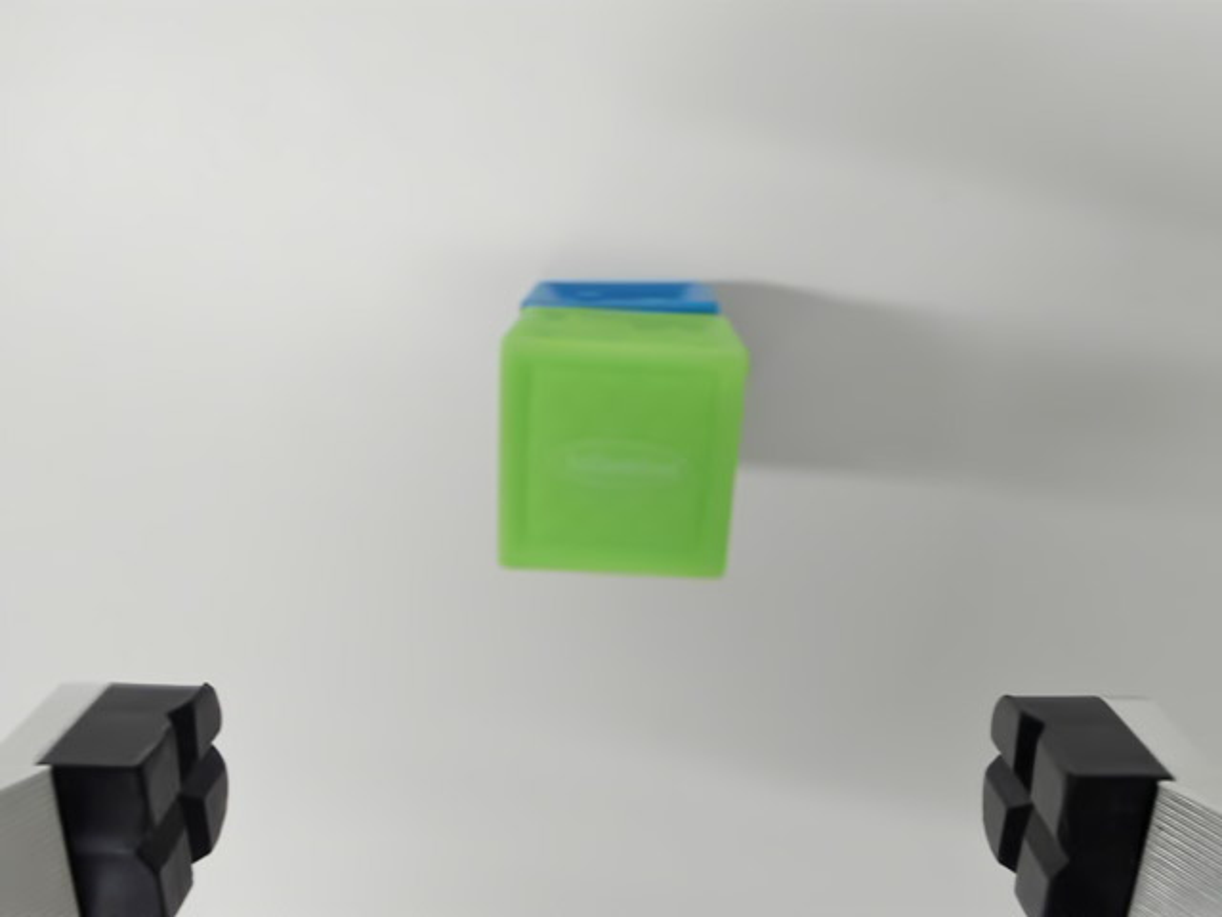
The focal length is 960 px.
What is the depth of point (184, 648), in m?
0.350
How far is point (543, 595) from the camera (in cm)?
34.3
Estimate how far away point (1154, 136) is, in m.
0.297
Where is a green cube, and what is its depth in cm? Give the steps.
Position in the image: (621, 373)
Opposite edges: (503, 427), (740, 431)
Apparent size = √((740 − 503)² + (431 − 427)²) = 237 px
Physical size ≈ 5.3 cm
Distance = focal length × physical size ÷ apparent size = 960 × 5.3 ÷ 237 = 21.5 cm
